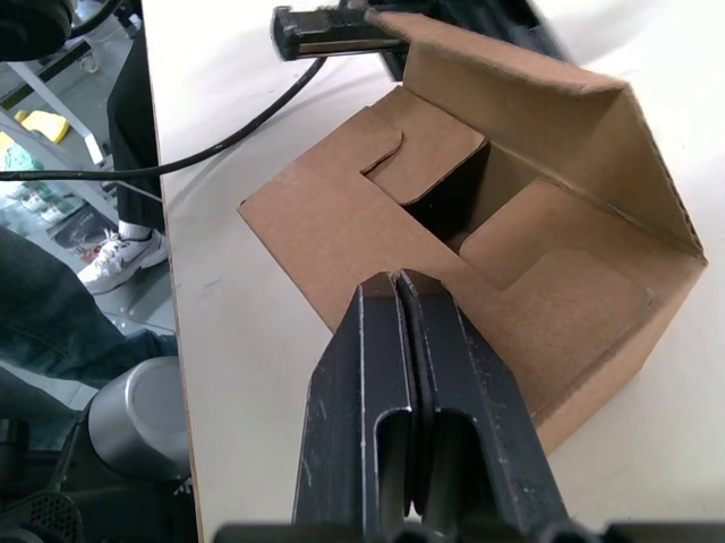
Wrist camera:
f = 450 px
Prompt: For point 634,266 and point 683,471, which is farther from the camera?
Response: point 683,471

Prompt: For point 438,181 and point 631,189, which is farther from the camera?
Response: point 438,181

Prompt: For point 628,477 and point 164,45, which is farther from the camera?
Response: point 164,45

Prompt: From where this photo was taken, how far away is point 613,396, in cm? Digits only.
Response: 12.9

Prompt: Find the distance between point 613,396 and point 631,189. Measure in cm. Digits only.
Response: 6.5

